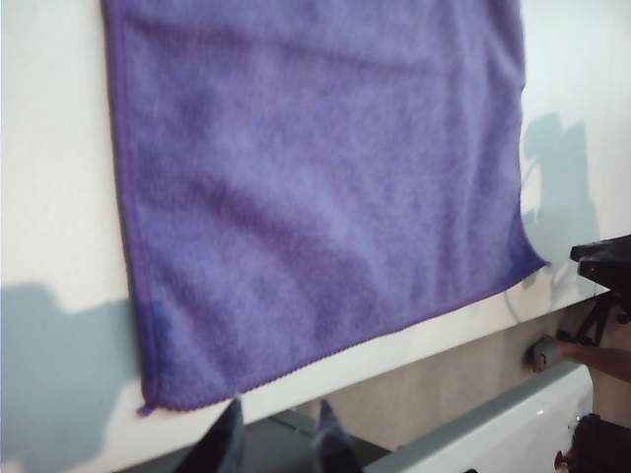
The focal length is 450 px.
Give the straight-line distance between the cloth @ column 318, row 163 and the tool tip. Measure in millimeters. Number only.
138
